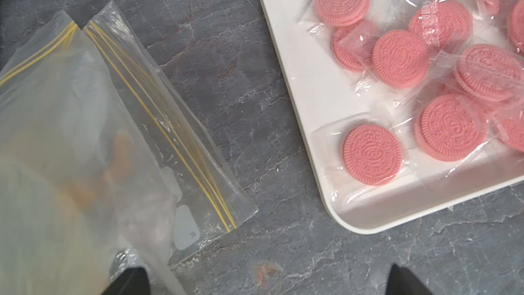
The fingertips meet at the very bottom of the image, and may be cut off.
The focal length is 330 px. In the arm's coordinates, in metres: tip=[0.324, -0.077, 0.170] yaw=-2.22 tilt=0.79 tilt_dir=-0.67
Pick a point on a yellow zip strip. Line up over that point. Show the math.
Yellow zip strip: pixel (214, 190)
Where the gripper would land: (259, 247)
Gap right in the image ≈ -0.034 m
Gap up in the image ≈ 0.038 m
Image right, in the arm's axes = (cos(yaw), sin(yaw)) = (cos(-2.22), sin(-2.22)) = (-0.605, -0.797)
Image up, in the arm's axes = (-sin(yaw), cos(yaw)) = (0.797, -0.605)
Move = gap right × image right + gap up × image up = -0.034 × (-0.605, -0.797) + 0.038 × (0.797, -0.605) = (0.051, 0.004) m
Goal = tip + move = (0.324, -0.077) + (0.051, 0.004) = (0.375, -0.073) m
Distance to move = √(0.051² + 0.004²) = 0.051 m
Lined up already (within 0.02 m)? 0.051 ≥ 0.02, so no
